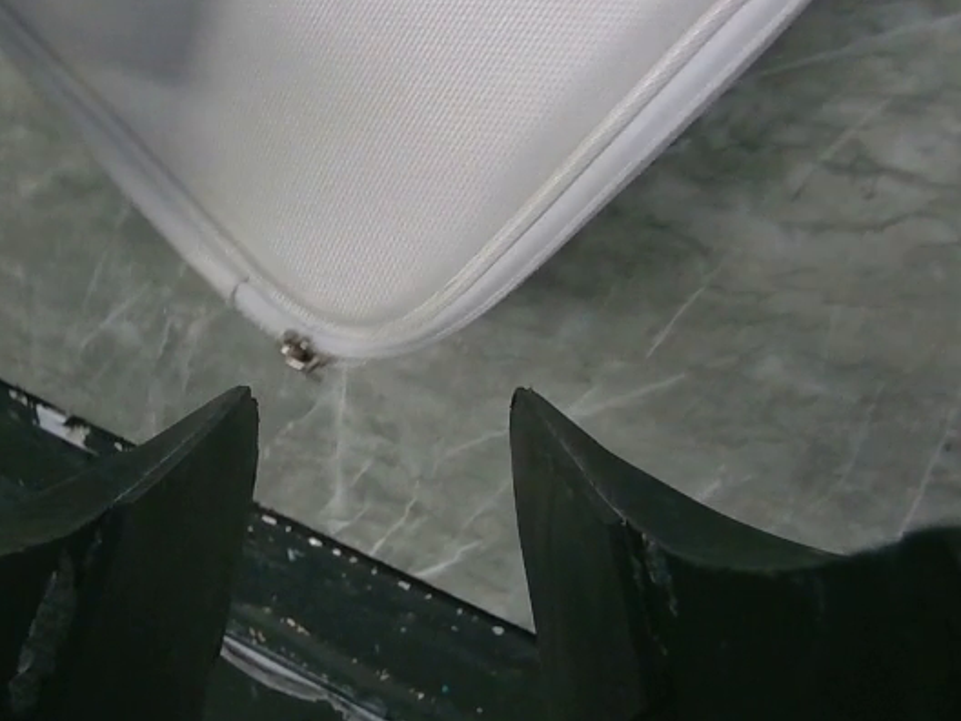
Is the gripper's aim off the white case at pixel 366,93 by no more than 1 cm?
Nope.
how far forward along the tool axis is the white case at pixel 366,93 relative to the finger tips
2.8 in.
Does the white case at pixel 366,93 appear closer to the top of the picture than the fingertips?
Yep.
